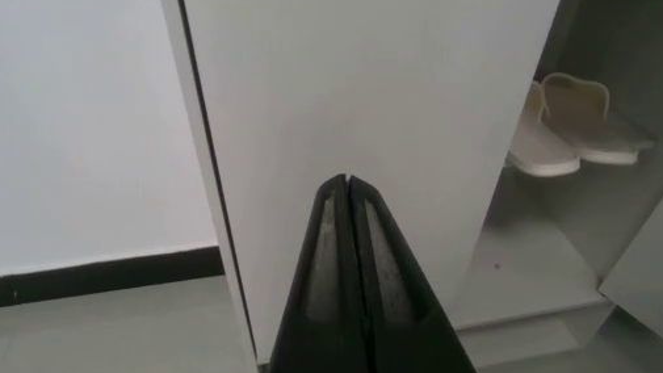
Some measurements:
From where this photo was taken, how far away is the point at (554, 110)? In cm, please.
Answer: 53.2
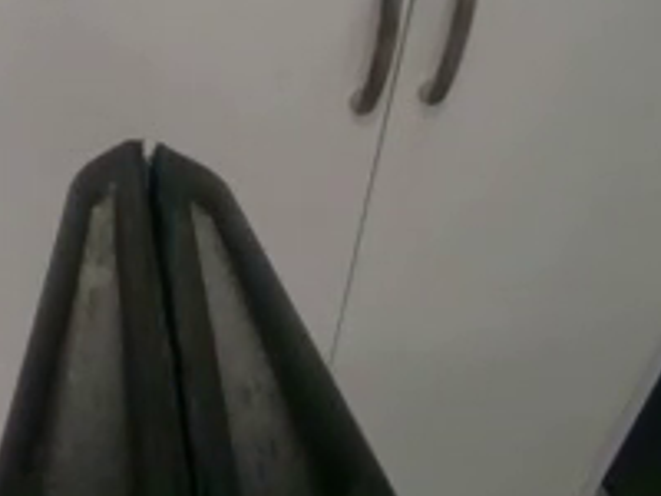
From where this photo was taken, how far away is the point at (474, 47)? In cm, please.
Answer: 59.2
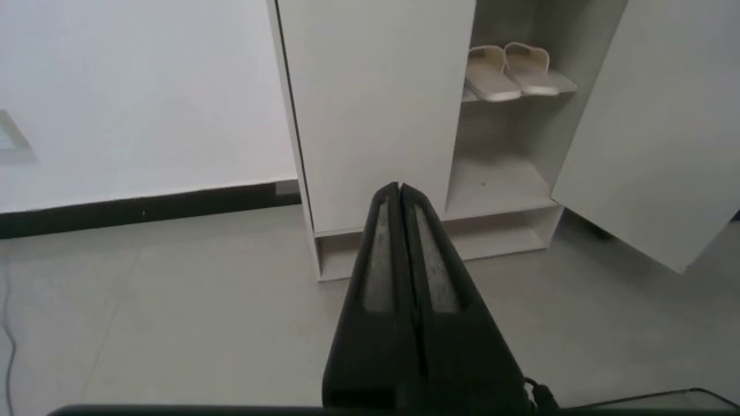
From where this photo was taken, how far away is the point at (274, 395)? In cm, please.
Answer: 65.4
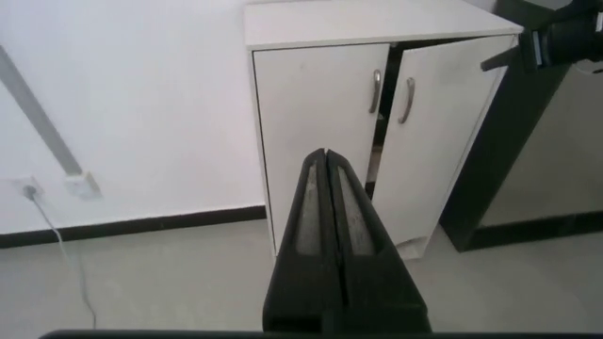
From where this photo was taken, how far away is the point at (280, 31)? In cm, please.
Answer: 56.3
